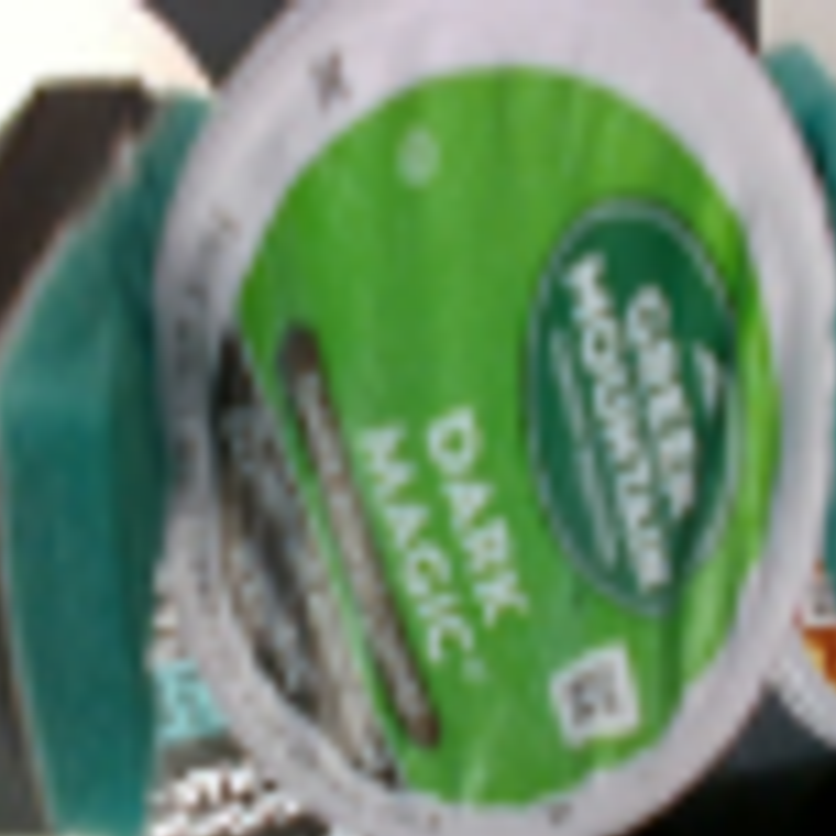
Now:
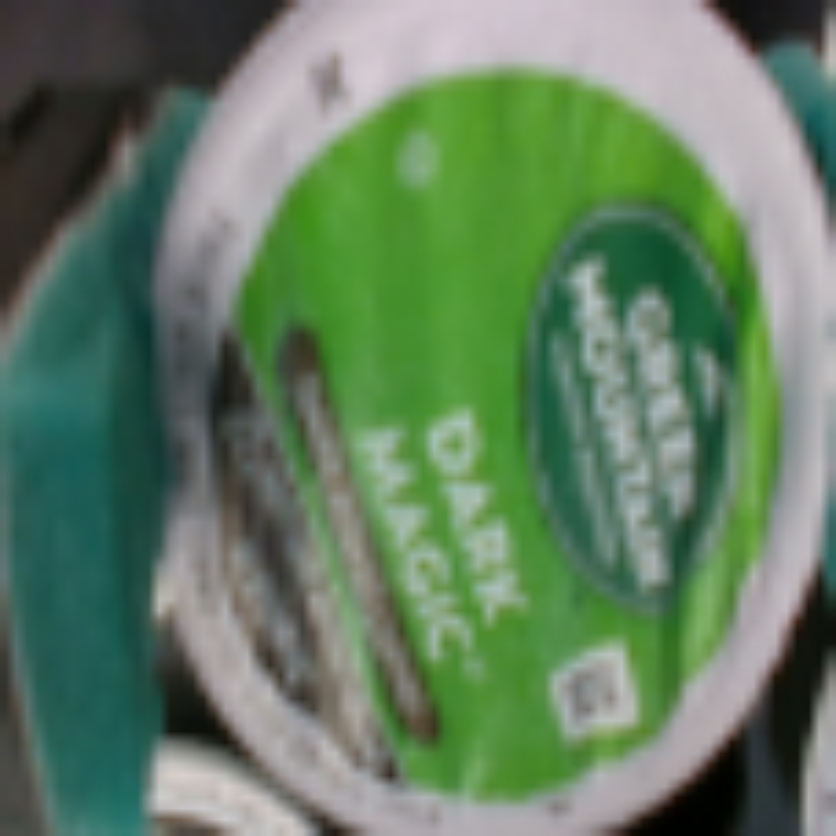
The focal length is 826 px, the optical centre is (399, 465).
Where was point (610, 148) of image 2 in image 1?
moved
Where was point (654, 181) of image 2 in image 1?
moved
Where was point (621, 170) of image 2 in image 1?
moved
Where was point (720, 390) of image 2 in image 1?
moved
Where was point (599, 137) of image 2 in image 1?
moved
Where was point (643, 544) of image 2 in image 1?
moved
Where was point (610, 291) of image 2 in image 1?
moved
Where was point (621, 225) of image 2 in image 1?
moved
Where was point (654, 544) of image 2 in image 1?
moved
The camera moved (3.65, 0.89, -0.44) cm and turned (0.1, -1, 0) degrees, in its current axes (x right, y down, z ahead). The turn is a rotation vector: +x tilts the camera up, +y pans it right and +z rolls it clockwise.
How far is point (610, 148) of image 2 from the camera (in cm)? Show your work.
Match in image 1: it moved, so can't triangulate
Depth ≈ 9.5 cm
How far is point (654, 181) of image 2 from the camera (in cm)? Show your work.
Match in image 1: it moved, so can't triangulate
Depth ≈ 9.6 cm
